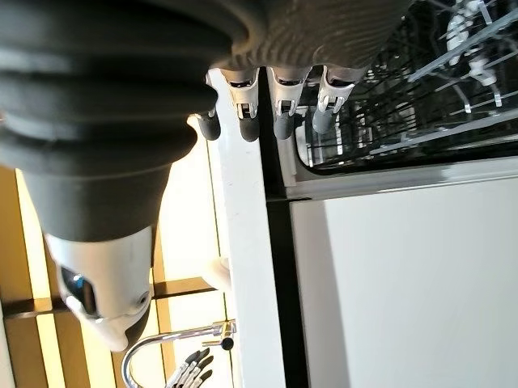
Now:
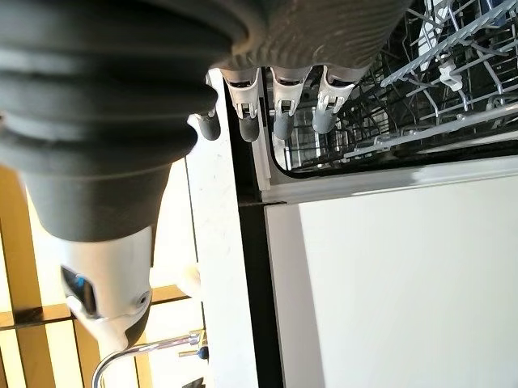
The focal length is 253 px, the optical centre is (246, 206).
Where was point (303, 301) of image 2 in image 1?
[328, 297]
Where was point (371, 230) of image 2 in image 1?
[400, 228]
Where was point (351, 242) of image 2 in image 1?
[379, 240]
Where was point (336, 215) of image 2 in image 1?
[363, 212]
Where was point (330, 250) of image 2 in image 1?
[357, 247]
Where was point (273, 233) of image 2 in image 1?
[299, 229]
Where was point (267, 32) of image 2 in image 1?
on the gripper
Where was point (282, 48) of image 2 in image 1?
on the gripper
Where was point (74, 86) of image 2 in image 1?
on the gripper
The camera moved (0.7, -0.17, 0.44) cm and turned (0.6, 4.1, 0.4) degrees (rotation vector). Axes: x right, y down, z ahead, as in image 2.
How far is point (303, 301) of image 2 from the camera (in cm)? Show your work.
Same point in image 1: (328, 297)
Lens distortion: small
Without the rotation = (328, 297) rotated by (-0.6, -4.1, -0.4) degrees = (309, 298)
Parallax in x = 309 - 303 = 6 px, too small to triangulate
Depth ≈ 22.8 cm
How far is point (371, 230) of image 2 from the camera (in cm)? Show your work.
Same point in image 1: (400, 228)
Lens distortion: small
Without the rotation = (400, 228) rotated by (-0.6, -4.1, -0.4) degrees = (376, 229)
Parallax in x = 376 - 371 = 5 px, too small to triangulate
Depth ≈ 24.4 cm
